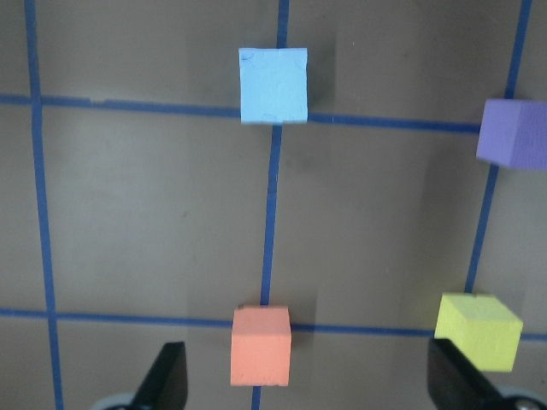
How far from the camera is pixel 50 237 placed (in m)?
0.435

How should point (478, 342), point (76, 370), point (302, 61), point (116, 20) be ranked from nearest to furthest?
point (302, 61)
point (116, 20)
point (478, 342)
point (76, 370)

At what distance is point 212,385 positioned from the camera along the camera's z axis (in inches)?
19.21

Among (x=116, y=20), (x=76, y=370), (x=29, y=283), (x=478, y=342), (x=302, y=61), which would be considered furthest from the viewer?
(x=76, y=370)

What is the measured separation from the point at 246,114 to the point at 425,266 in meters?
0.268

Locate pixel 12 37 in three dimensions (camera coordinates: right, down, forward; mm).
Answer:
(-255, -163, 383)

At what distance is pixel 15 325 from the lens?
1.514 ft

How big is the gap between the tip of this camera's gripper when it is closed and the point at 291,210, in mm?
278

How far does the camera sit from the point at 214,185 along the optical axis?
1.393ft

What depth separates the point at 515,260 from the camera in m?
0.454

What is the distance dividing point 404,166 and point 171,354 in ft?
1.149

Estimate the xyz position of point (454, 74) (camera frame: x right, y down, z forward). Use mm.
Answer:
(181, -132, 401)

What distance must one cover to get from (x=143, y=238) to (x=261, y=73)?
0.223 metres

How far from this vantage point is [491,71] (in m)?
0.400

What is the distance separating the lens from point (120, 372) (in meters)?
0.480

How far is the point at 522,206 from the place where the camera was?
438 millimetres

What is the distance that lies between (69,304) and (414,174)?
0.413m

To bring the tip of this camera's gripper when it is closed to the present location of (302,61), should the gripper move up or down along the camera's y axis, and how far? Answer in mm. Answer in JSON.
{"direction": "up", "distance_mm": 179}

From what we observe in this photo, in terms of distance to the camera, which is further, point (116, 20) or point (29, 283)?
point (29, 283)

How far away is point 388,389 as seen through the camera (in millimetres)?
494

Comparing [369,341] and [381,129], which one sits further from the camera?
[369,341]

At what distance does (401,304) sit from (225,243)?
0.712 feet

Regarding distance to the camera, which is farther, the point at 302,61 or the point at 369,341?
the point at 369,341

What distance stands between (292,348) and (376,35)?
35.8 cm

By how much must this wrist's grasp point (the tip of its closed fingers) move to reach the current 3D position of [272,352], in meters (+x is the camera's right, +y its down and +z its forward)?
(-0.015, 0.093, 0.246)

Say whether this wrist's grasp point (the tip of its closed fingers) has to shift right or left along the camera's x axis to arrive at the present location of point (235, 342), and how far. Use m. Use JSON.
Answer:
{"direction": "left", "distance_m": 0.052}

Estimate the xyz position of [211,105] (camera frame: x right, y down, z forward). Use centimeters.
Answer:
(-6.5, -10.1, 40.3)
